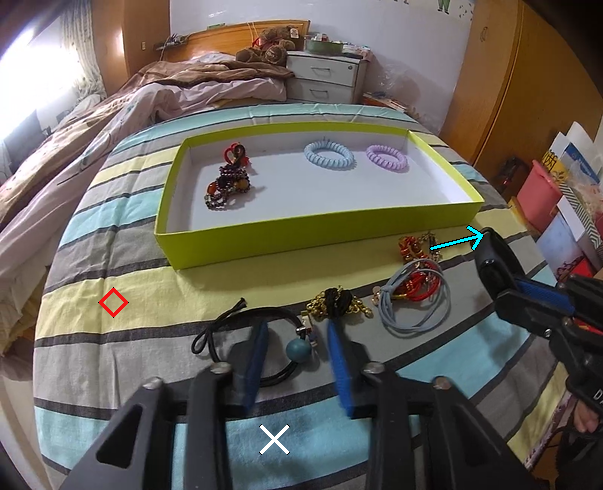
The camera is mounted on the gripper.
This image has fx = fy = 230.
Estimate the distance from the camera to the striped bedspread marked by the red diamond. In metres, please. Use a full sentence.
The picture puts the striped bedspread marked by the red diamond at a depth of 0.121 metres.
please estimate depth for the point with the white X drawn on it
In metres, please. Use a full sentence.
The distance between the lens and the point with the white X drawn on it is 0.090 metres.
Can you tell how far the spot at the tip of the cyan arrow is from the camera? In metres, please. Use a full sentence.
Looking through the camera, the spot at the tip of the cyan arrow is about 0.110 metres away.
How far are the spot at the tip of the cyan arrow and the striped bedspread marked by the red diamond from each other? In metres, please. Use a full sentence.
The vector from the spot at the tip of the cyan arrow to the striped bedspread marked by the red diamond has a length of 0.246 metres.
